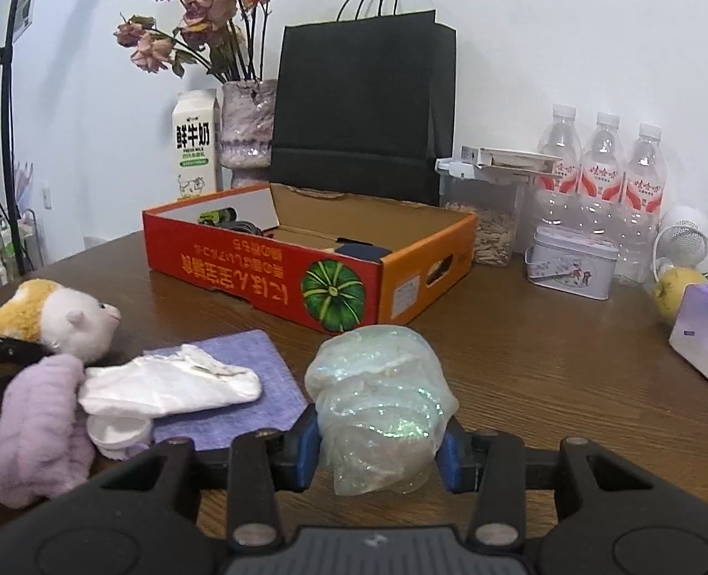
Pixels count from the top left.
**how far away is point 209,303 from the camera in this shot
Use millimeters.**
373 millimeters

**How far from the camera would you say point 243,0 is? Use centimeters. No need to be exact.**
47 centimeters

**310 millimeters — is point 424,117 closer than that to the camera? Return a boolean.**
false

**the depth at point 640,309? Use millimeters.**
394 millimeters

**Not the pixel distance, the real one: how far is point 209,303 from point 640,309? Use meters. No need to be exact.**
0.47 meters

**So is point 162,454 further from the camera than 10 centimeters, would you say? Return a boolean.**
false

